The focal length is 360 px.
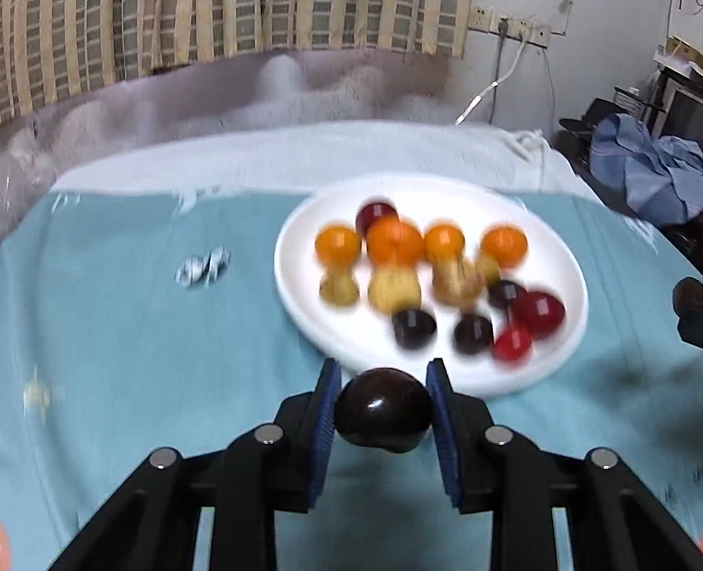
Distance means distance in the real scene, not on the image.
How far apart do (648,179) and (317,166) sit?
940 mm

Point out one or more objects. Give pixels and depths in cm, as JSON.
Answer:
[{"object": "teal cloth", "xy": [109, 350], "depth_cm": 22.4}, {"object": "small dark plum", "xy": [384, 416], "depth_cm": 10.1}, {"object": "pale bedding roll", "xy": [324, 94], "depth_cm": 91.4}, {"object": "small printed motif", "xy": [202, 269], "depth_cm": 28.8}, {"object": "white plate", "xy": [566, 326], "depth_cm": 22.8}]

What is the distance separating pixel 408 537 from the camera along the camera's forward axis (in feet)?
0.496

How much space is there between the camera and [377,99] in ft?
3.132

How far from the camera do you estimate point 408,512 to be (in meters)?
0.162

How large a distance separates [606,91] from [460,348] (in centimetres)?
143.4

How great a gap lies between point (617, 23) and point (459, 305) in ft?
4.822

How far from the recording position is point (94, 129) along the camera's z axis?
768 millimetres

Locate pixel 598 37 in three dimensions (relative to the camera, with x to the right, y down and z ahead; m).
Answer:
(0.896, -0.930, 0.834)

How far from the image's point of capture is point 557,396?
0.683 ft

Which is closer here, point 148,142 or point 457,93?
point 148,142

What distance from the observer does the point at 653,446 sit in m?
0.167

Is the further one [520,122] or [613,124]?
[520,122]

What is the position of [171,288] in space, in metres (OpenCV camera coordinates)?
(-0.151, 0.004, 0.271)

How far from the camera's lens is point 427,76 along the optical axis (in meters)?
0.923

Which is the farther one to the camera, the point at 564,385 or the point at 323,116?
the point at 323,116

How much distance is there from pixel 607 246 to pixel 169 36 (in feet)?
2.994

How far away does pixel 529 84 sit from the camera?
3.176 ft
